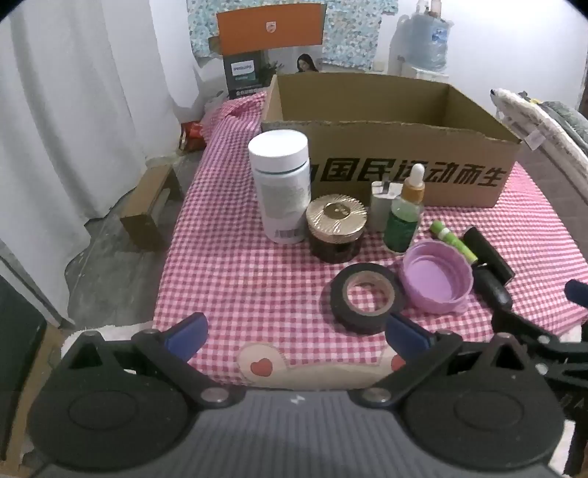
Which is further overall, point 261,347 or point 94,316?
point 94,316

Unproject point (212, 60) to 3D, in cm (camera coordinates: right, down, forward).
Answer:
(-57.9, -132.2, 150.2)

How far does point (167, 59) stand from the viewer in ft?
3.584

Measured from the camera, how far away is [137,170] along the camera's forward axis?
124.7 centimetres

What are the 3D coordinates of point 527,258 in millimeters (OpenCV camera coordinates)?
(296, 9, 257)

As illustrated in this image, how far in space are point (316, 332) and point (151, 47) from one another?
1.514m

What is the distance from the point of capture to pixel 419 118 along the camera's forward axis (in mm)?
429

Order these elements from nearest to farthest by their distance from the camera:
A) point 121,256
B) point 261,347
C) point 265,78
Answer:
1. point 261,347
2. point 121,256
3. point 265,78

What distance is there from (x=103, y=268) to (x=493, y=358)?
119.9cm

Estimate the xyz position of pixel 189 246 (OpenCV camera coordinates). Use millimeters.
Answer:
(-123, -5, 299)

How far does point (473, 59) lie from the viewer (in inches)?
54.44

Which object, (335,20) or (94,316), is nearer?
(94,316)

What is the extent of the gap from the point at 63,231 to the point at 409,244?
127.9 cm

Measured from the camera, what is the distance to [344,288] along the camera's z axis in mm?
238

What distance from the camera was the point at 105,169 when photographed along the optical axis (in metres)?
1.049

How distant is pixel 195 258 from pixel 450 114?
477mm

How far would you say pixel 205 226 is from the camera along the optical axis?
0.323 metres

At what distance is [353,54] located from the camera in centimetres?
151.7

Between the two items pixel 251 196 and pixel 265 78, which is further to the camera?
pixel 265 78

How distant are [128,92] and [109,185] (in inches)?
21.77

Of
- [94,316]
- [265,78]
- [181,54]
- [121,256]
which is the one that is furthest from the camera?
[181,54]

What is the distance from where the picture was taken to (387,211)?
10.78 inches

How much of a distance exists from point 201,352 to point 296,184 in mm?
170
